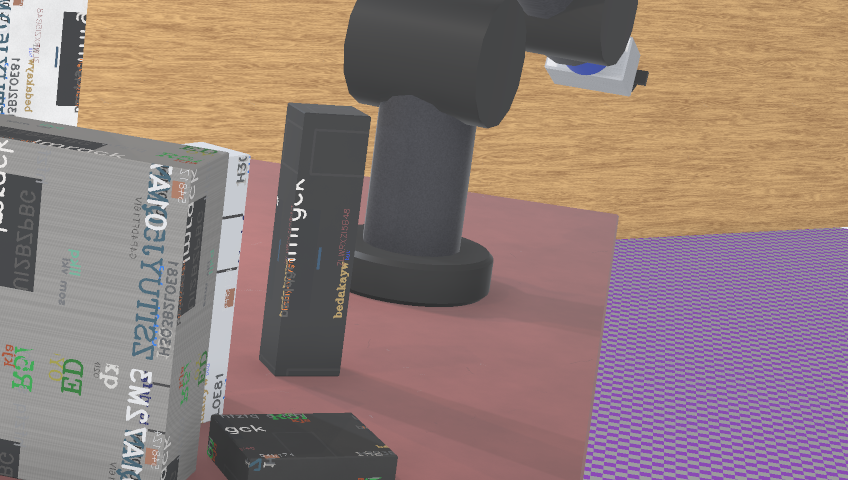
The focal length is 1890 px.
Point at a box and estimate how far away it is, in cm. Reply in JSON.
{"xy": [314, 239], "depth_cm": 127.2}
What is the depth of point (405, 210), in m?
1.521
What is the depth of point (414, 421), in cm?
123.3
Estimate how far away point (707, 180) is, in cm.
517.4
